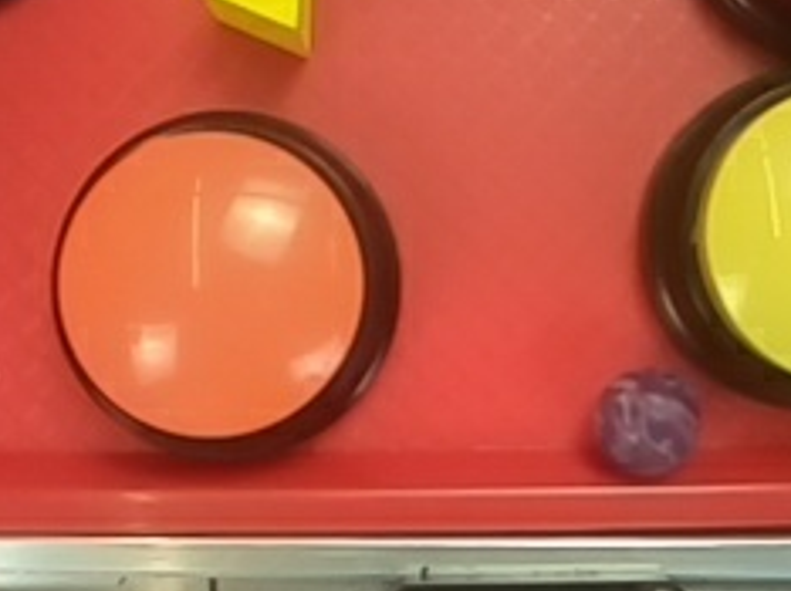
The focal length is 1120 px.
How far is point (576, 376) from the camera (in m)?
0.291
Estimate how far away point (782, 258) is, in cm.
26.5
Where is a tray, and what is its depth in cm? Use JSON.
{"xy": [518, 45], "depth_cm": 29.2}
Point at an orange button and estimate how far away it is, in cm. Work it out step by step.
Pixel: (218, 288)
Edge pixels: (226, 116), (226, 450)
Size in the image = 450 - 116 = 334 px
Real size ≈ 7.9 cm
Distance = focal length * real size / size in the image = 1120 * 7.9 / 334 = 26.5 cm
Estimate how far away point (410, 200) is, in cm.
29.1
